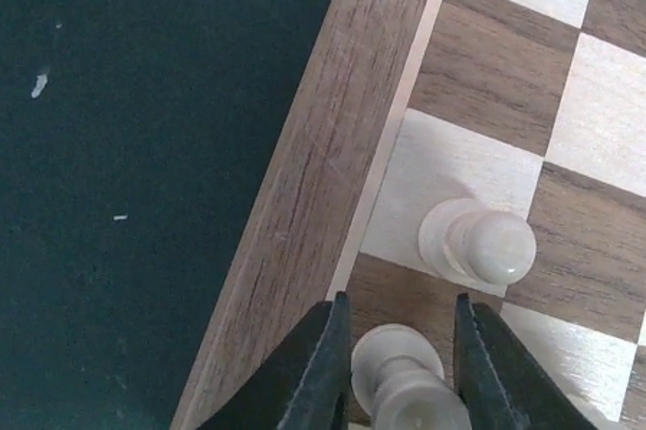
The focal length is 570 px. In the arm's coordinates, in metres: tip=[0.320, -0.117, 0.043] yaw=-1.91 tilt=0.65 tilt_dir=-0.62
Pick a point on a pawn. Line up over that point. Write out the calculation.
Pawn: at (422, 429)
Going straight down, the gripper lands at: (404, 332)
Gap right in the picture ≈ -0.001 m
Gap up in the picture ≈ -0.010 m
Picture right, in the arm's axes = (cos(yaw), sin(yaw)) = (cos(-1.91), sin(-1.91)) = (-0.333, -0.943)
Picture up, in the arm's axes = (-sin(yaw), cos(yaw)) = (0.943, -0.333)
Move = gap right × picture right + gap up × picture up = -0.001 × (-0.333, -0.943) + (-0.010) × (0.943, -0.333) = (-0.009, 0.004) m
Goal = tip + move = (0.320, -0.117) + (-0.009, 0.004) = (0.311, -0.113) m
Distance to move = √((-0.009)² + 0.004²) = 0.010 m
Lined up to begin with (within 0.02 m)? 0.010 < 0.02, so yes
